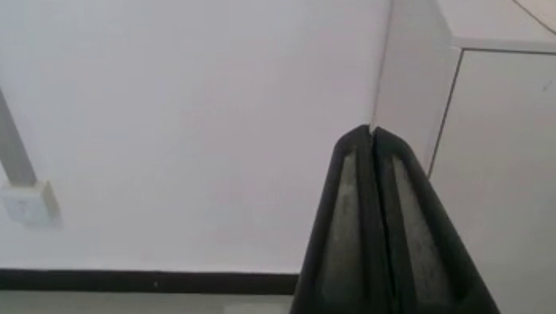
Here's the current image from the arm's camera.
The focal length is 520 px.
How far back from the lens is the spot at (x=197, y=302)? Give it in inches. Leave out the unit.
47.4
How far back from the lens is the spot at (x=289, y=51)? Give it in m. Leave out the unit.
0.820
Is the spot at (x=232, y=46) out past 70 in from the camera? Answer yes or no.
No
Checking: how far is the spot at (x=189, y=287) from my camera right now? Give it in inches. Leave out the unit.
47.5
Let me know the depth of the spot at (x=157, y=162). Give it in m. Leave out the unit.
0.976
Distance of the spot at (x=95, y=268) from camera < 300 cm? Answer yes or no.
Yes
